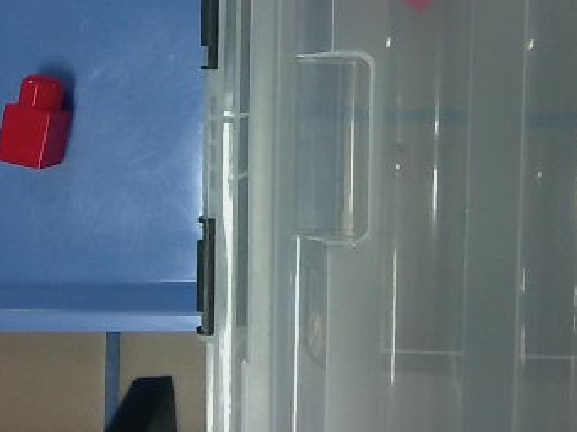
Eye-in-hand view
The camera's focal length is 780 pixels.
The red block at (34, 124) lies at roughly 49.1 centimetres from the camera.
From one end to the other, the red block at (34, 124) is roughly 6.0 centimetres.
